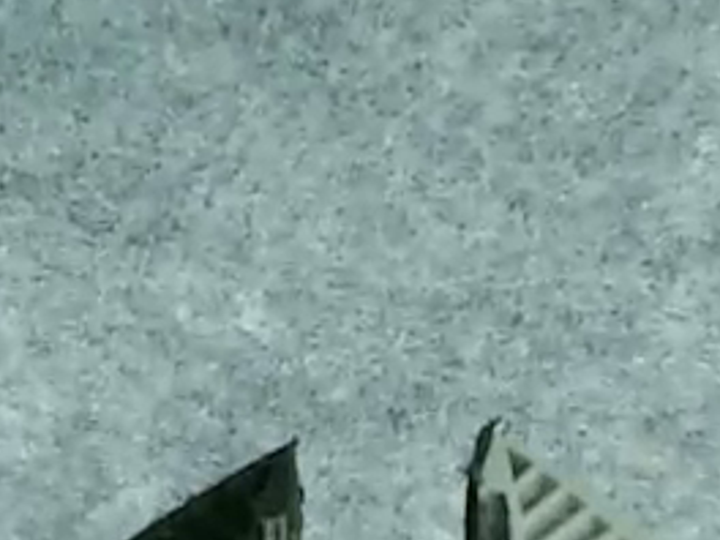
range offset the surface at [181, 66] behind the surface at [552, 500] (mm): 41
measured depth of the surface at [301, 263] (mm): 165
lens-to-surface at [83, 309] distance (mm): 167
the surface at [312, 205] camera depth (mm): 162
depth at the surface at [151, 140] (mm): 160
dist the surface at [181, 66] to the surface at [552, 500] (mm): 75
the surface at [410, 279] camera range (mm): 166
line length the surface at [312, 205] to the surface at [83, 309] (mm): 35
